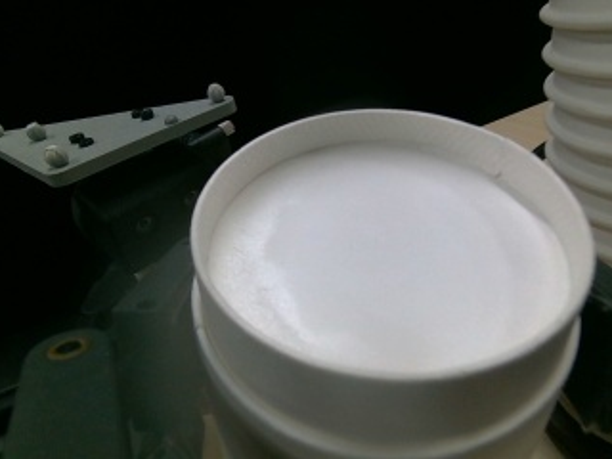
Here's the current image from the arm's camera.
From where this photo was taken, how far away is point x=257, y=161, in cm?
approx. 9.5 centimetres
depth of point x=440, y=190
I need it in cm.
approx. 9.0 centimetres
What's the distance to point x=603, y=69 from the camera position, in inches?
approx. 4.4 inches
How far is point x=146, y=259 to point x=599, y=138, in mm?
approx. 155 millimetres
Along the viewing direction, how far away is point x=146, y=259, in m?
approx. 0.153 metres
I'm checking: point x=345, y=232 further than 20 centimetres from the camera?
no
